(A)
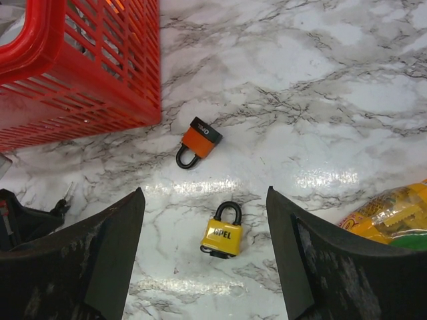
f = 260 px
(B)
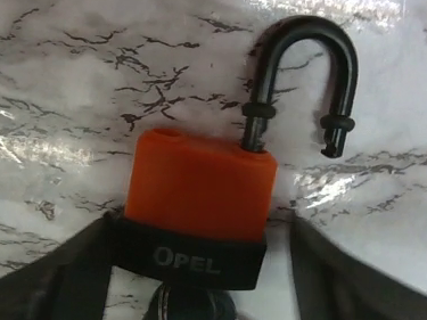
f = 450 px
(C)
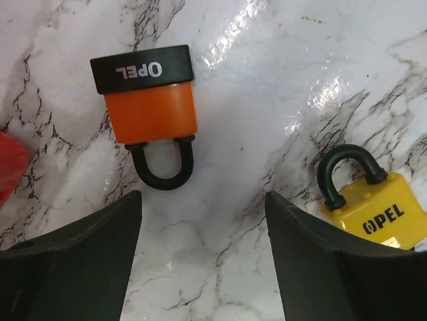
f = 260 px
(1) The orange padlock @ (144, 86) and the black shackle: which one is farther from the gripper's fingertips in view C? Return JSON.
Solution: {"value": "black shackle"}
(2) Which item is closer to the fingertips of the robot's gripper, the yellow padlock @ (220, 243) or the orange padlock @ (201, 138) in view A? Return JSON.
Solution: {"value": "yellow padlock"}
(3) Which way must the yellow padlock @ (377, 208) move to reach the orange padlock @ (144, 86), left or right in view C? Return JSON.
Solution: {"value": "left"}
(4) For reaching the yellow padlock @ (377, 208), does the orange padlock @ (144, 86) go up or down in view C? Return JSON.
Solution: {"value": "down"}
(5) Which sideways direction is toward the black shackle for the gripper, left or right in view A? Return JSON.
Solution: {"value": "right"}
